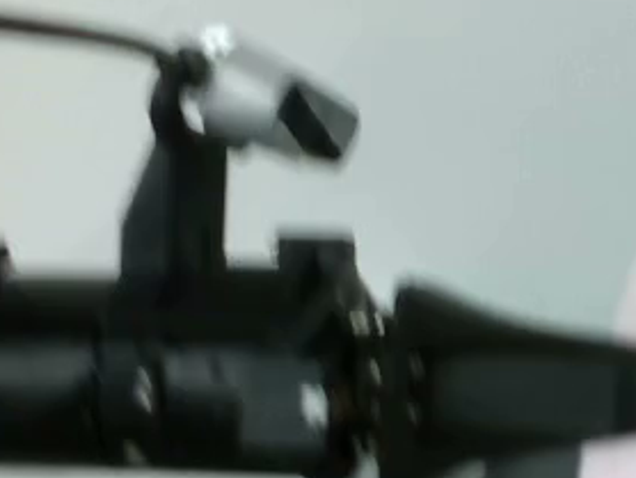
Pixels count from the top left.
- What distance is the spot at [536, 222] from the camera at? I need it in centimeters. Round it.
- 96 cm from the camera.
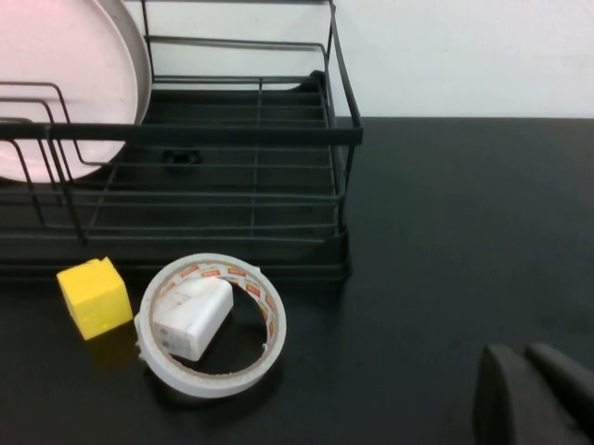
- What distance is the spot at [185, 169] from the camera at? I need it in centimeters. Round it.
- 55 cm from the camera.
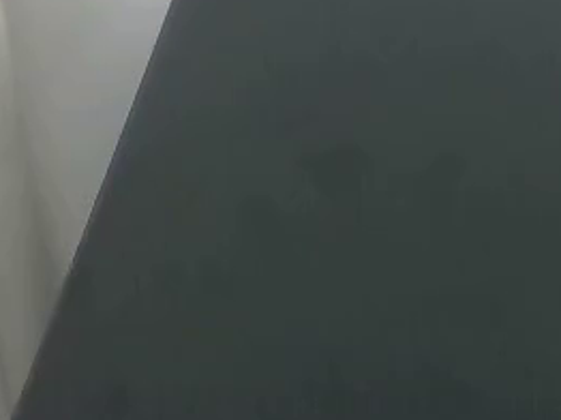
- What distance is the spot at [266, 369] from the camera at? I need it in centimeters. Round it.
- 41 cm from the camera.
